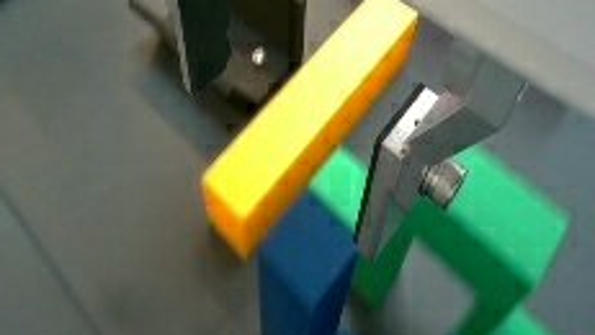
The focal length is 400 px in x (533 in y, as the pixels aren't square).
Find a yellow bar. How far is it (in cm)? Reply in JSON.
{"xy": [248, 189], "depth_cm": 25.1}
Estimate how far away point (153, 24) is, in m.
0.33
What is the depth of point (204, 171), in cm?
30.5
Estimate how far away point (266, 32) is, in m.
0.35
